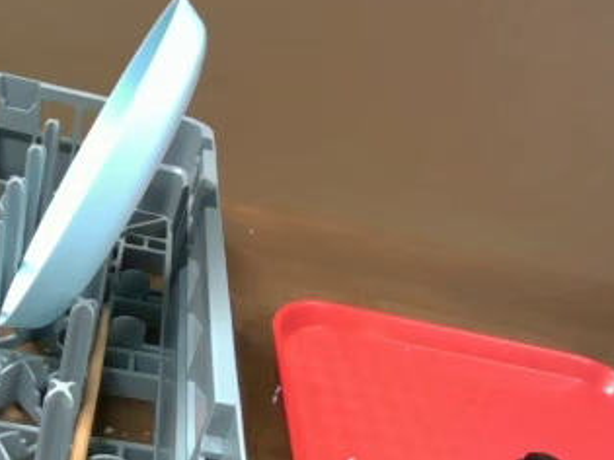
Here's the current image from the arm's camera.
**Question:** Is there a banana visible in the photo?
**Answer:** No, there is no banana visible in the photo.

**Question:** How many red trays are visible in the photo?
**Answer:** There is one red tray visible.

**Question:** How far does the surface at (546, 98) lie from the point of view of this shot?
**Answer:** approximately 63.5 cm

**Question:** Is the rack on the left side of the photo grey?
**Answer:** Yes, it is grey.

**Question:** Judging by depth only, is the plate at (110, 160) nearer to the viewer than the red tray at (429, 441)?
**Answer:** yes

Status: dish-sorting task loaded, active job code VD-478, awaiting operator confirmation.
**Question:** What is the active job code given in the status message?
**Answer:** VD-478

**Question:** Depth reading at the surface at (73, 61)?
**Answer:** approximately 54.7 cm

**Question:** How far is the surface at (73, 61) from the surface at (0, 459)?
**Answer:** approximately 40.2 cm

